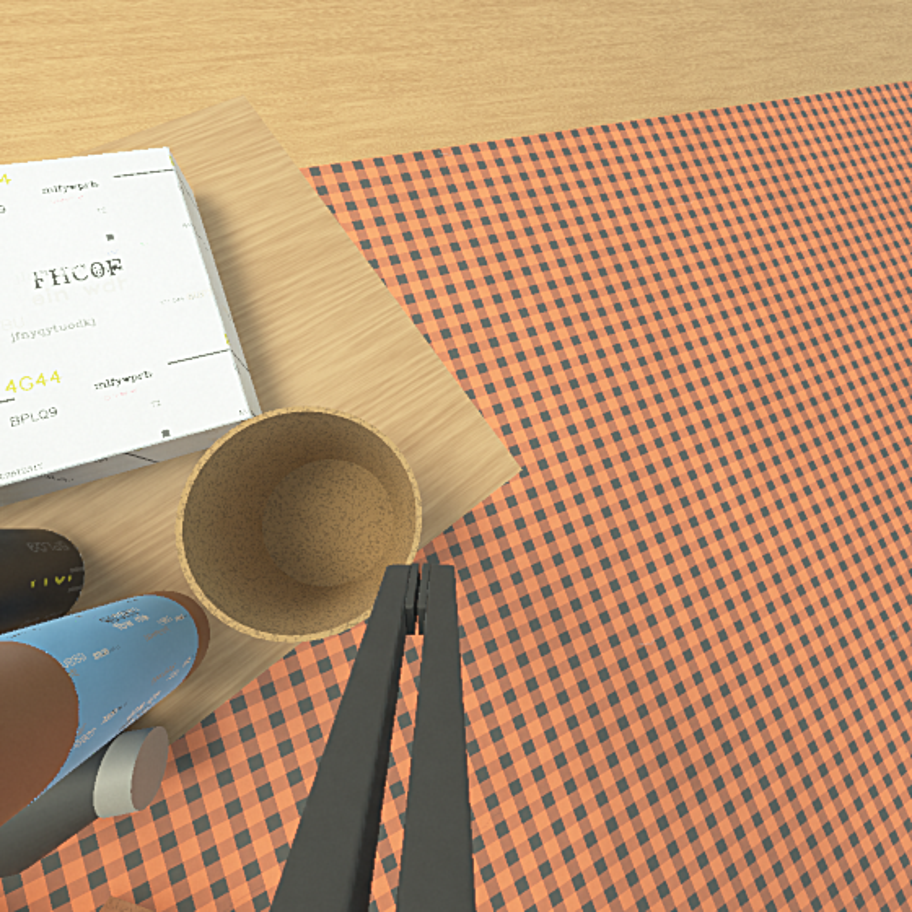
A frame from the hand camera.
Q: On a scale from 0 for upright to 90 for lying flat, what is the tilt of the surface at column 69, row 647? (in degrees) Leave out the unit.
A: 0
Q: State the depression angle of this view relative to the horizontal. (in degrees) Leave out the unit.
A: 75
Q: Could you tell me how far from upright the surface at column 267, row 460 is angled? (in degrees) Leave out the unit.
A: 6
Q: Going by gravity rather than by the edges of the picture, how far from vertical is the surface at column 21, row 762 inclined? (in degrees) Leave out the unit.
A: 21
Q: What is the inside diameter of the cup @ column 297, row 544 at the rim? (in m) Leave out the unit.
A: 0.086
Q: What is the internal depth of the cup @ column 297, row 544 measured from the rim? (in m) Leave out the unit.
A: 0.078
